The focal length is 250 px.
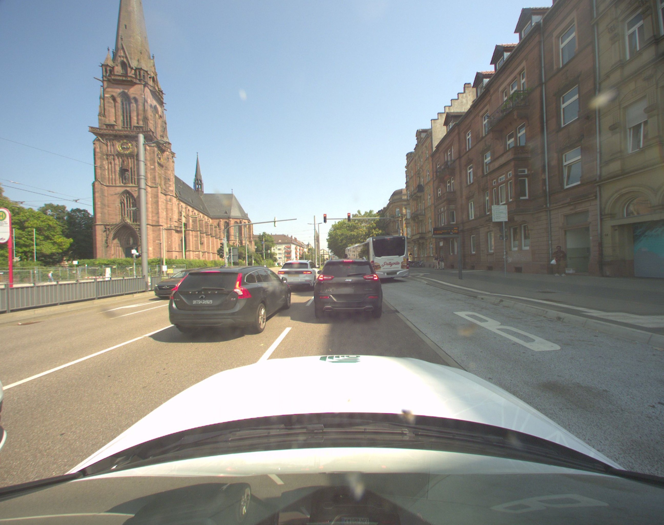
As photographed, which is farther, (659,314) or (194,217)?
(194,217)

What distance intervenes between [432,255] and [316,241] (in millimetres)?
19953

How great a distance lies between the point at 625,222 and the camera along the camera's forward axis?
11649 millimetres

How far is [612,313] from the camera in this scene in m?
5.22

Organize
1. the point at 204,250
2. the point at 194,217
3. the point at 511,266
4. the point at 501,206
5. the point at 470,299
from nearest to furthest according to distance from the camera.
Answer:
the point at 470,299 → the point at 501,206 → the point at 511,266 → the point at 194,217 → the point at 204,250

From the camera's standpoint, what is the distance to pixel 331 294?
6.21m

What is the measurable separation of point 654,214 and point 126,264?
64047 mm

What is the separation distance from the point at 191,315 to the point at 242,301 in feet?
3.43

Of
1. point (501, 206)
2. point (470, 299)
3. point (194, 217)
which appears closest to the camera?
point (470, 299)

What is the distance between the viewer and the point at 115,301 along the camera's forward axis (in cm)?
1160

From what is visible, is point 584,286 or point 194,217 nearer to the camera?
point 584,286

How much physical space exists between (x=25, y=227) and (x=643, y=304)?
71.9m

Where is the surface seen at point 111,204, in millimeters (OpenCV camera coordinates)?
(-51284, -12664, 56618)

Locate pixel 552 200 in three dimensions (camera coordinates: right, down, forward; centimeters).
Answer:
(1353, -372, 1560)

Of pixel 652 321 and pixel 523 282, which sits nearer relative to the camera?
pixel 652 321

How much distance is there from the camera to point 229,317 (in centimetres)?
475

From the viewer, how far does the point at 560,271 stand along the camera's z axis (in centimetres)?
1477

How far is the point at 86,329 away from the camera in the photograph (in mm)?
6350

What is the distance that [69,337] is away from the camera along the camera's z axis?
221 inches

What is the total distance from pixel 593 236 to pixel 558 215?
8.24ft

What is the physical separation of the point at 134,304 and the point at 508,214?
2073 cm

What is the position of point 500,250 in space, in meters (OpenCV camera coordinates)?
(13.54, -0.89, 20.48)

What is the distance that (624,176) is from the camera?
37.6 ft
